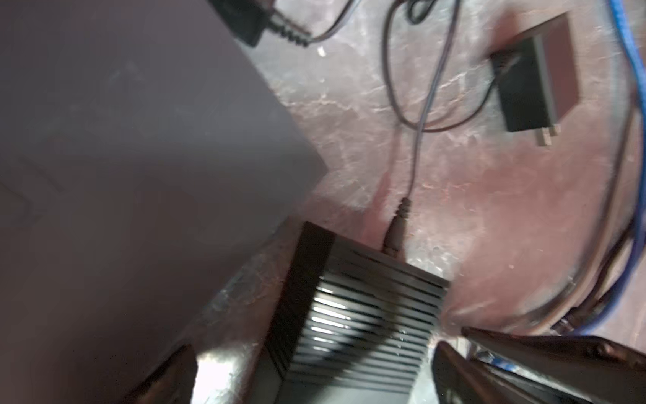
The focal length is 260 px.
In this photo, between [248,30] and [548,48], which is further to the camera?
[548,48]

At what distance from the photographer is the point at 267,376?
0.321 feet

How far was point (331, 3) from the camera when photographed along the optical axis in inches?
4.50

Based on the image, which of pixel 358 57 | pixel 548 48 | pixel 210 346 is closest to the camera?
pixel 210 346

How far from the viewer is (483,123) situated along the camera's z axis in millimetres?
166

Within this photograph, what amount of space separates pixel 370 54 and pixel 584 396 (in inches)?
6.69

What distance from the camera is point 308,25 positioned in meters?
0.111

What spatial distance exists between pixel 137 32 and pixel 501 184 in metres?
0.204

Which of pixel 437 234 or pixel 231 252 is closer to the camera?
pixel 231 252

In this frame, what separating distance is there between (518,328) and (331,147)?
202 mm

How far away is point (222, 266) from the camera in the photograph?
7.6 centimetres

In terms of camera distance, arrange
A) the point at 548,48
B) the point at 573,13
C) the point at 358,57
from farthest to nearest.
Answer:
1. the point at 573,13
2. the point at 548,48
3. the point at 358,57

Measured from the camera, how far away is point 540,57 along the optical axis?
0.145m

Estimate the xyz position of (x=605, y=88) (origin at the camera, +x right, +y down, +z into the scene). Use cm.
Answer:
(24.2, -9.0, 23.4)

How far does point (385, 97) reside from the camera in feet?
0.428

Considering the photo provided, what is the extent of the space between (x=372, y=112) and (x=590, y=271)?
276 millimetres

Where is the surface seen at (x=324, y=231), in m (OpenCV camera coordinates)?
(0.000, 0.011, 0.099)

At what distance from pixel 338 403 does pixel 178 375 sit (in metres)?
0.059

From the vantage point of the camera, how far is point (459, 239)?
0.163 metres

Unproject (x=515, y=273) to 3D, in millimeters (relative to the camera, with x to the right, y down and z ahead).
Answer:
(141, 49, 193)

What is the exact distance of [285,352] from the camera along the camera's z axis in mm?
94

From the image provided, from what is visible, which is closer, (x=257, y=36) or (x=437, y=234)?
(x=257, y=36)

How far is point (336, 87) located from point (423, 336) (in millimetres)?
111
